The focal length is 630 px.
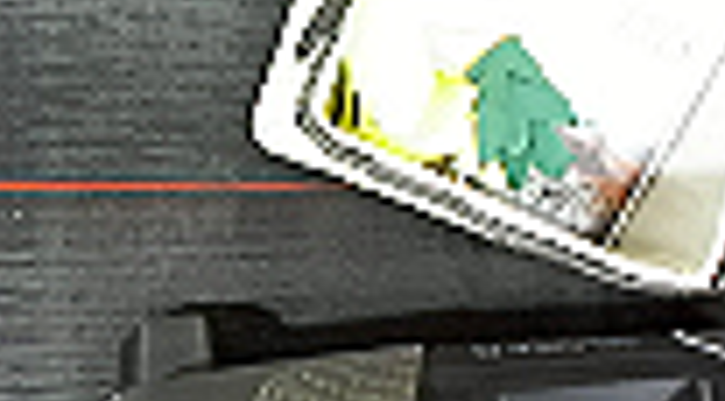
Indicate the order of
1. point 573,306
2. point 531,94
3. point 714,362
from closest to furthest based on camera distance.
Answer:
point 531,94 < point 714,362 < point 573,306

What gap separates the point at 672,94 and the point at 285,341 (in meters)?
0.42

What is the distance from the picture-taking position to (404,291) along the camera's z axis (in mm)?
630

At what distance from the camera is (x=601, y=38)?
55.4 cm

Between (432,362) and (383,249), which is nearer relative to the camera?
(432,362)

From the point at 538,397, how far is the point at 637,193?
0.867ft

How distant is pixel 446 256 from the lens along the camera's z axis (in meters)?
0.64

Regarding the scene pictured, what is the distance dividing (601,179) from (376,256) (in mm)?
224

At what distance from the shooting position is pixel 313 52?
1.390 feet

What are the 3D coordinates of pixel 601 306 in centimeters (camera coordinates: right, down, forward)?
(26.7, 11.8, 71.3)

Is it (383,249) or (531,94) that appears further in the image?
(383,249)

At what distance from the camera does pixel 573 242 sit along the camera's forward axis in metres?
0.49

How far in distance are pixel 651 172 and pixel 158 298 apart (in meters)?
0.47

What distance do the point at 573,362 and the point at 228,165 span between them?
12.85 inches

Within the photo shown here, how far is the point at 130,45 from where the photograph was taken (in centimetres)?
52.3

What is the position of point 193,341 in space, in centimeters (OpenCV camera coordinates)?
(-13.6, 11.3, 50.2)

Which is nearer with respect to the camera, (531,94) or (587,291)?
(531,94)

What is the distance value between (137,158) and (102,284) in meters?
0.11

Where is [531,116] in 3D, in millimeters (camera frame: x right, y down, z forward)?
(93, -47, 353)

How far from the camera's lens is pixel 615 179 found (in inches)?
23.61

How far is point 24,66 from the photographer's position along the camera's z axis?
1.630ft

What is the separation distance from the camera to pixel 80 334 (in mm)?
529

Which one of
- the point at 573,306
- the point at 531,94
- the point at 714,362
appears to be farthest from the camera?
the point at 573,306
